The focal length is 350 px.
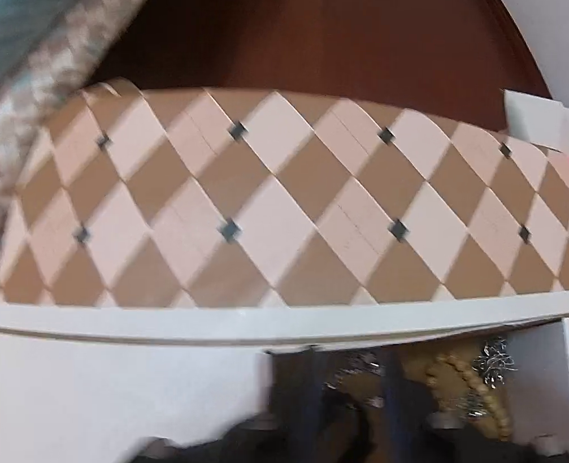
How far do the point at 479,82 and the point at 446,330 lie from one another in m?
1.04

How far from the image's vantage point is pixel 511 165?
0.27 meters

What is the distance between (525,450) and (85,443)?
264mm

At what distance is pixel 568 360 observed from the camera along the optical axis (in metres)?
0.14

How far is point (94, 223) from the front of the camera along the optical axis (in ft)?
0.80

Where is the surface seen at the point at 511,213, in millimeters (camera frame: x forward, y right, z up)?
(254, 194, 20)

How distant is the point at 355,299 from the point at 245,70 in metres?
0.84

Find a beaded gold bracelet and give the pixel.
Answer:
(464, 389)

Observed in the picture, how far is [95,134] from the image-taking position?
272mm

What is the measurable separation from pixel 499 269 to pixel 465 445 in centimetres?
21.8

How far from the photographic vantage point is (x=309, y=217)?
24.7 centimetres

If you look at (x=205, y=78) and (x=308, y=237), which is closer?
(x=308, y=237)

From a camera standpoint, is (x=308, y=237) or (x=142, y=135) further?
(x=142, y=135)

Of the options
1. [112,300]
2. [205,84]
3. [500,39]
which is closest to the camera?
[112,300]

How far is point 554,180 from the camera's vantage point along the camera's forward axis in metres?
0.27

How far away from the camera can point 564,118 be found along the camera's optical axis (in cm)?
59.7

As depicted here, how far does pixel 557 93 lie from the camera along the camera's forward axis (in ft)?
2.59

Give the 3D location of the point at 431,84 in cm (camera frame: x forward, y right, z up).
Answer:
(90.5, 41.9, 45.2)
